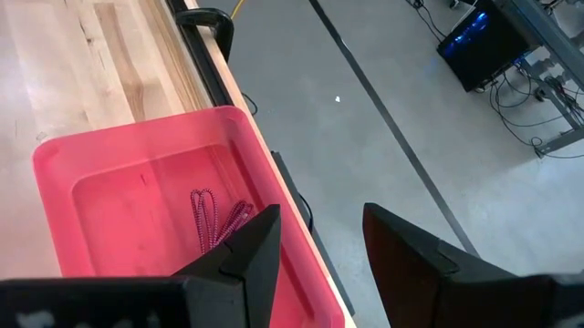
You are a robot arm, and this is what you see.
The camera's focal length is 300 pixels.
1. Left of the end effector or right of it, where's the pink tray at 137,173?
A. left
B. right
A. left
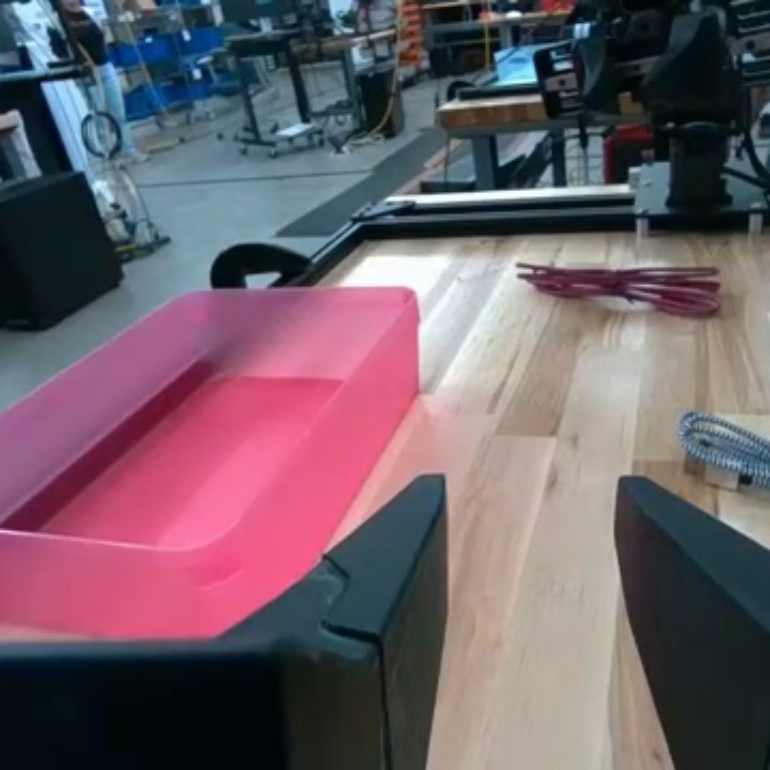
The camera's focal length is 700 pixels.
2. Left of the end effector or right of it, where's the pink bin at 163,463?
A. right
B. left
B. left
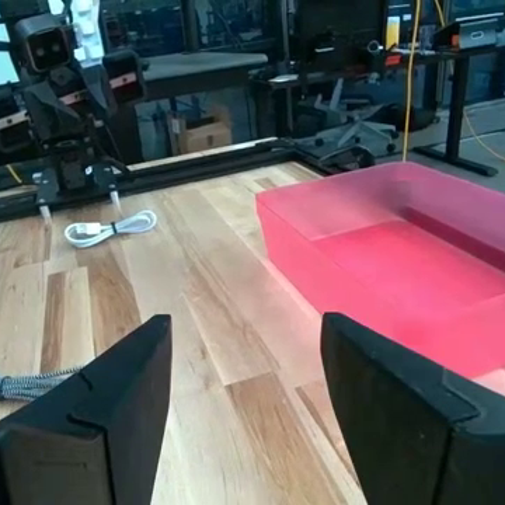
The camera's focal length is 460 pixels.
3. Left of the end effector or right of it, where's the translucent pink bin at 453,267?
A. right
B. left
A. right
